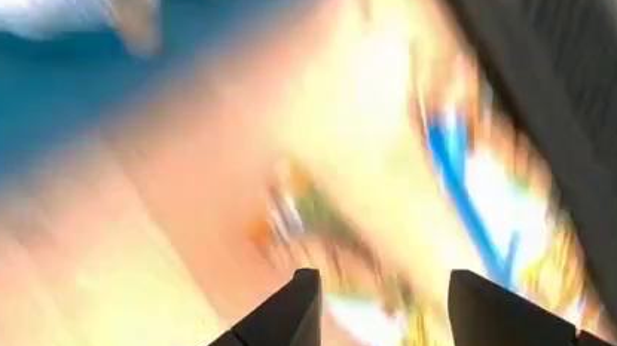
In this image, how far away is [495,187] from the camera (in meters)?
0.211

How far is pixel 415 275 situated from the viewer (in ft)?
0.675

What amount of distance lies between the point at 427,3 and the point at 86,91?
14.3cm

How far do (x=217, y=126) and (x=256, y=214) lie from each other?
0.038 meters

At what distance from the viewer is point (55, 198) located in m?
0.186

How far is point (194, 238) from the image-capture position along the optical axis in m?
0.193

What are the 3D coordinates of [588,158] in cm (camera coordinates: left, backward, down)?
(-12.8, -21.4, -0.7)

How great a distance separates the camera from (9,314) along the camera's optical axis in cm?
18.2

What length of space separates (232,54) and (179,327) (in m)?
0.111

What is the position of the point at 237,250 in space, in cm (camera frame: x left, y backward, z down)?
(2.8, -19.5, 3.1)

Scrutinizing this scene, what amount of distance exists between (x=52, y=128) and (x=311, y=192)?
10.1 cm

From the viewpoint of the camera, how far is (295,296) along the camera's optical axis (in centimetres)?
8.7

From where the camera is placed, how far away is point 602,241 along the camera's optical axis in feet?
0.686

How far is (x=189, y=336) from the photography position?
0.626 feet

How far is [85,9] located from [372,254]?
0.482 ft

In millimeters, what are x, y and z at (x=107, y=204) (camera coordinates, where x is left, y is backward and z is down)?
(76, -189, 12)

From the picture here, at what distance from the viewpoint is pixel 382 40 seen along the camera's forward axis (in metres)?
0.207
